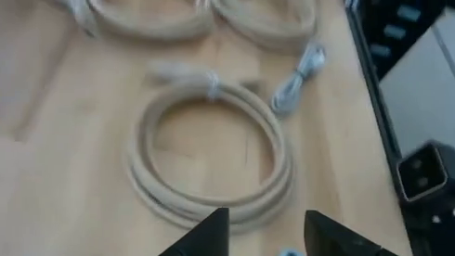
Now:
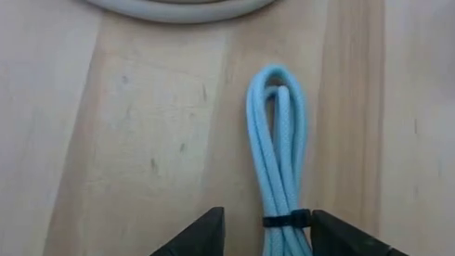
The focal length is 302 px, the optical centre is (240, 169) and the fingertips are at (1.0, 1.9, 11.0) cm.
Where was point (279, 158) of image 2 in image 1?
out of view
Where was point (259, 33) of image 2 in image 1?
[276, 231]
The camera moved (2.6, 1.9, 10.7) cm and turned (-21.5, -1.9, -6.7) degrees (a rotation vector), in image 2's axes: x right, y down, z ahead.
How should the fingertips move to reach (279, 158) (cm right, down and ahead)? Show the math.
In image 1: out of view, so can't triangulate
Depth by eye ≈ 11.2 cm
Right of the camera = (x − centre x) × depth / focal length = (279 − 240) × 11.2 / 302 = 1.4 cm
Down from the camera = (y − centre y) × depth / focal length = (158 − 169) × 11.2 / 302 = -0.4 cm
From the fingertips = (right, down, depth) − fingertips = (1.4, -0.4, 11.2) − (1.0, 1.9, 11.0) = (0.4, -2.3, 0.2) cm
Would closing now pinch that exact spot? no
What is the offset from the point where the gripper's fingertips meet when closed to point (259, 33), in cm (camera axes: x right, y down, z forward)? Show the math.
In image 1: (276, 231)
Lens distortion: small
Corrected for the turn = (276, 231) rotated by (21.5, 1.9, 6.7) degrees = (285, 121)
Disparity in y = 121 − 33 = 88 px
Pixels from centre = 121 − 169 = -48 px
Depth = (focal length × move down − pixels from centre × move ahead) / disparity = (302 × 1.9 − (-48) × 10.7) / 88 = (573.8 − (-513.6)) / 88 = 1087.4 / 88 = 12.4 cm
Right of the camera = (x − centre x) × depth / focal length = (259 − 240) × 12.4 / 302 = 0.8 cm
Down from the camera = (y − centre y) × depth / focal length = (33 − 169) × 12.4 / 302 = -5.6 cm
From the fingertips = (right, down, depth) − fingertips = (0.8, -5.6, 12.4) − (1.0, 1.9, 11.0) = (-0.2, -7.5, 1.4) cm
Would closing now pinch that exact spot? no
